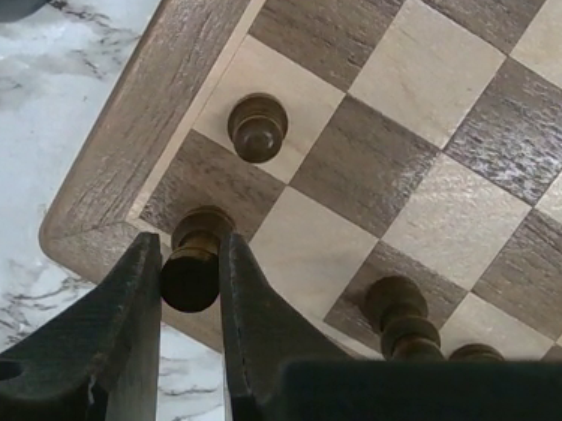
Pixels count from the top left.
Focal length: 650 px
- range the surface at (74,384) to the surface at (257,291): 1.8 inches
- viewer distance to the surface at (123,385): 3.1 inches
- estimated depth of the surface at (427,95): 6.9 inches
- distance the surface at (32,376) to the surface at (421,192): 5.2 inches
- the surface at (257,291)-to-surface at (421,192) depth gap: 3.0 inches
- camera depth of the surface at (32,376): 2.7 inches
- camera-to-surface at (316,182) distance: 7.1 inches
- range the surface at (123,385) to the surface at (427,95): 4.9 inches
